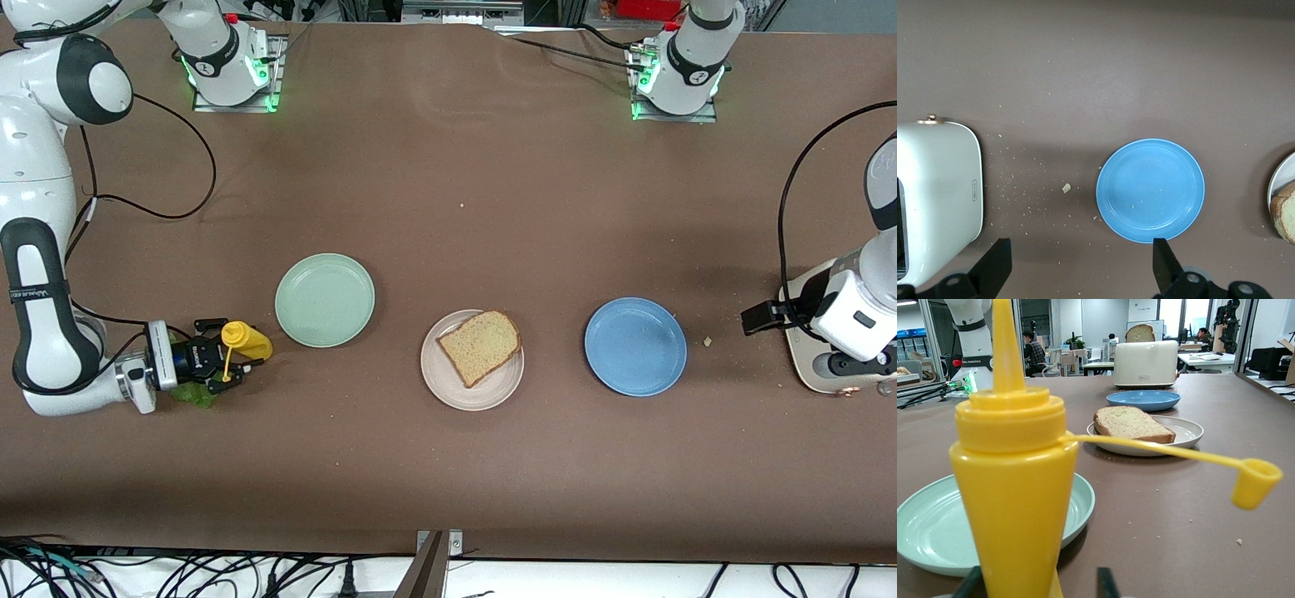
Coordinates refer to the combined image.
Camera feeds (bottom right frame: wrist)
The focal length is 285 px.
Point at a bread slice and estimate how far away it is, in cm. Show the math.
Position in the image: (1138, 332)
Edge pixels: (1127, 332), (1153, 332)
Apparent size = 1153 - 1127 = 26 px
Real size ≈ 10.6 cm
Depth = focal length * real size / apparent size = 285 * 10.6 / 26 = 116.2 cm
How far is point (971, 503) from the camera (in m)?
0.095
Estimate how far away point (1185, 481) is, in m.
0.364
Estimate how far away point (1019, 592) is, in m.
0.110
